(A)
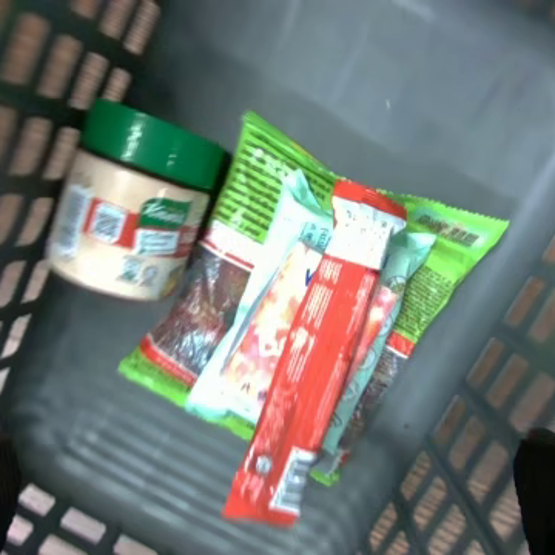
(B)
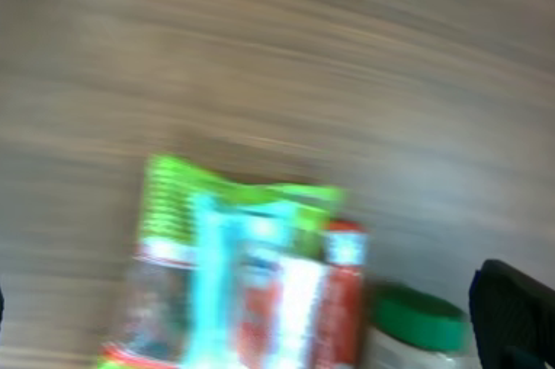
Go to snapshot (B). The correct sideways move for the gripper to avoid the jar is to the left.
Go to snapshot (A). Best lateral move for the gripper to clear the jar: right.
